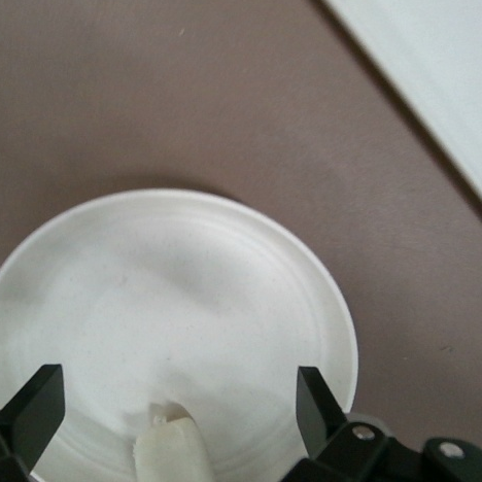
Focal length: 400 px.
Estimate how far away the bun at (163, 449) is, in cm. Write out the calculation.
Actual span ≈ 4.0 cm
Edges: (134, 449), (205, 449)
Apparent span = 205 − 134 = 71 px
Distance = focal length × actual span ÷ apparent span = 400 × 4.0 ÷ 71 = 22.5 cm
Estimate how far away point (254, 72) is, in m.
0.190
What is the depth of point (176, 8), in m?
0.183
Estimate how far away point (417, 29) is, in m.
0.182
